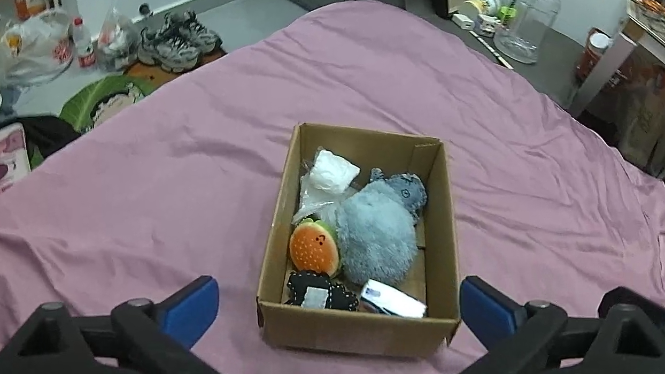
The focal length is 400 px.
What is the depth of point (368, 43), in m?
0.649
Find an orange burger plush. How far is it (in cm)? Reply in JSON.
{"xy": [315, 249], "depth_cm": 35.5}
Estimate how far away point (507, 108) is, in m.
0.604
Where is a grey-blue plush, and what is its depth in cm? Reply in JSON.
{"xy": [376, 235], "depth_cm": 33.2}
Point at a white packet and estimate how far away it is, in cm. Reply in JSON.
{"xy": [392, 299], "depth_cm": 29.1}
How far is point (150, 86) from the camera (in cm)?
113.7
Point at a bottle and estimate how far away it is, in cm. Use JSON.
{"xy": [85, 43], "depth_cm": 107.7}
